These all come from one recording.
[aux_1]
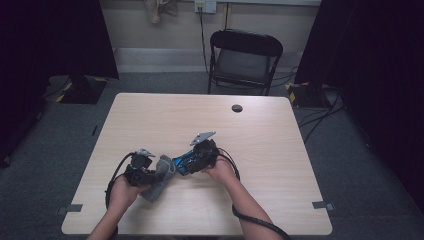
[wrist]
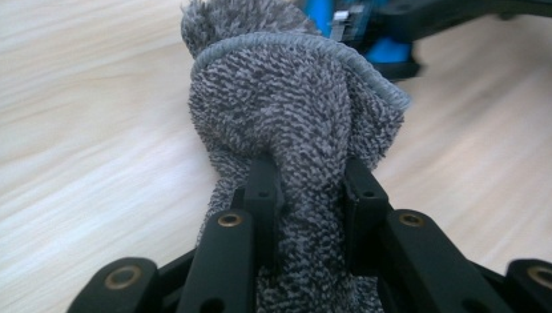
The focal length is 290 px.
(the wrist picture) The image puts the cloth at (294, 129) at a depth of 7.8 centimeters.
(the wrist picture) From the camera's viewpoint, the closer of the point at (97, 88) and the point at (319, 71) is the point at (319, 71).
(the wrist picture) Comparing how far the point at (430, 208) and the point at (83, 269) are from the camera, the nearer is the point at (83, 269).
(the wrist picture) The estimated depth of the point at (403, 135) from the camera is 16.0 centimeters.
